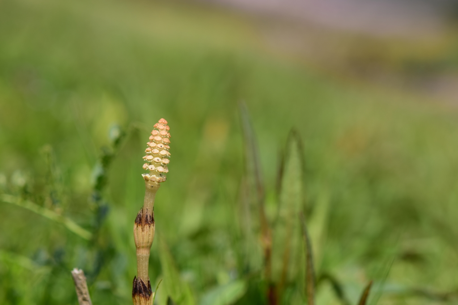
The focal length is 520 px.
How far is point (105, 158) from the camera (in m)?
0.21
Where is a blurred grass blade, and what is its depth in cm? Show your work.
Pixel: (259, 189)
Endpoints: (243, 102), (269, 280)
Span in the image = √((269 - 243)² + (280 - 102)²) = 180 px
Actual span ≈ 8.5 cm
Depth = focal length × actual span / span in the image = 520 × 8.5 / 180 = 24.6 cm
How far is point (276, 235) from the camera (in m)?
0.25
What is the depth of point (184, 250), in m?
0.28
